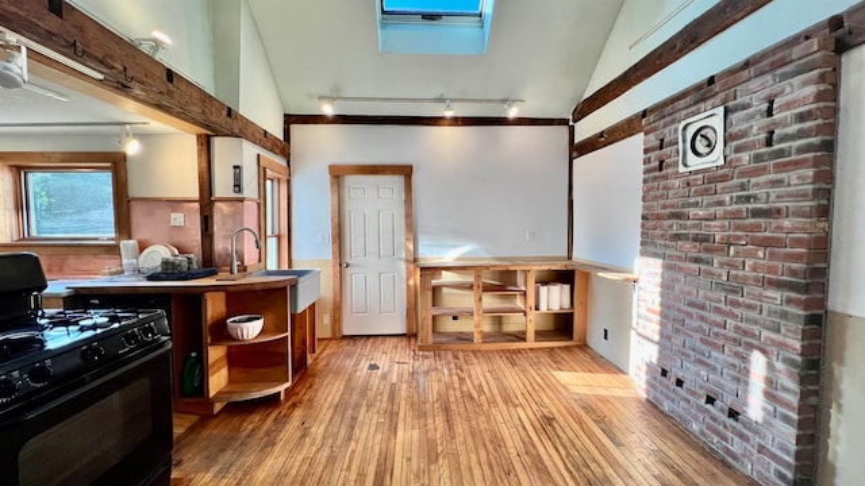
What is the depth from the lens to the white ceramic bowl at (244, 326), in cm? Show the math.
Edges: (225, 325), (263, 325)
Real size across the view ≈ 27.4 cm
Size in the image = 263 - 225 = 38 px
Focal length ≈ 370 px
Distance from the camera = focal length · real size / size in the image = 370 · 27.4 / 38 = 266.8 cm
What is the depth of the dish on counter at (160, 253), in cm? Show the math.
Edges: (139, 269), (172, 245)
Real size across the view ≈ 34.9 cm
Size in the image = √((172 - 139)² + (269 - 245)²) = 41 px
Distance from the camera = focal length · real size / size in the image = 370 · 34.9 / 41 = 315.0 cm
